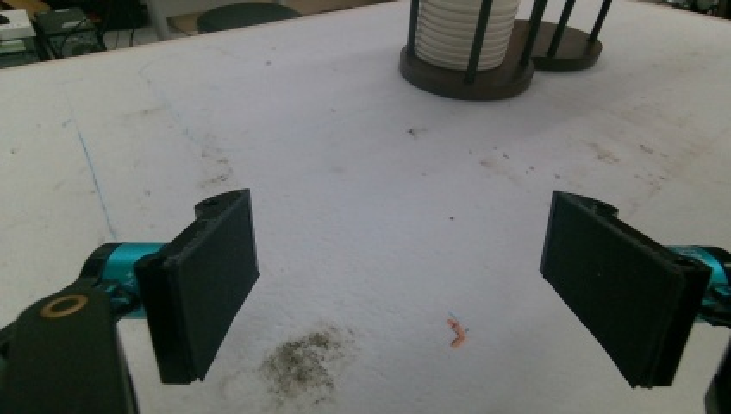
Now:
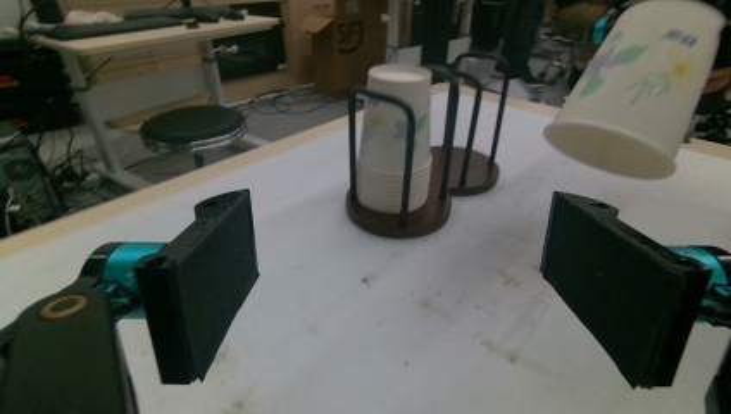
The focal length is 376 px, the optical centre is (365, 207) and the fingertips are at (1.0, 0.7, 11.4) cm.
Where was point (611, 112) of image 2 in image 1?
out of view
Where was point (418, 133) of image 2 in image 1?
out of view
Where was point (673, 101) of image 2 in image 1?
out of view
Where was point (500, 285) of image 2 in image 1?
[592, 158]
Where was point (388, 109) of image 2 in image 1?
out of view
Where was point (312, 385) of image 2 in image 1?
[327, 221]
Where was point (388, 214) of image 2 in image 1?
[451, 70]
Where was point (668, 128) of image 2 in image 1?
out of view
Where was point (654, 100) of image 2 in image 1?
out of view
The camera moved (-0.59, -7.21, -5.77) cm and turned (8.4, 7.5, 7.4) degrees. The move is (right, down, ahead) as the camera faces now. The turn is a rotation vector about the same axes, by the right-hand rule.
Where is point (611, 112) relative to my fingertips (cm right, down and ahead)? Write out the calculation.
In image 1: out of view, so can't triangulate
Estimated depth ≈ 19.3 cm
Right of the camera = (x - centre x) × depth / focal length = (611 - 365) × 19.3 / 376 = 12.6 cm
Down from the camera = (y - centre y) × depth / focal length = (112 - 207) × 19.3 / 376 = -4.9 cm
Offset = (right, down, depth) - fingertips = (12.6, -4.9, 19.3) - (1.0, 0.7, 11.4) = (11.6, -5.6, 7.9) cm
Between the fingers? no
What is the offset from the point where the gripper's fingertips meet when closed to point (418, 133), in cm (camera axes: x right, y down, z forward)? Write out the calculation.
In image 1: out of view, so can't triangulate
Estimated depth ≈ 32.2 cm
Right of the camera = (x - centre x) × depth / focal length = (418 - 365) × 32.2 / 376 = 4.5 cm
Down from the camera = (y - centre y) × depth / focal length = (133 - 207) × 32.2 / 376 = -6.3 cm
Offset = (right, down, depth) - fingertips = (4.5, -6.3, 32.2) - (1.0, 0.7, 11.4) = (3.5, -7.0, 20.8) cm
Between the fingers? no
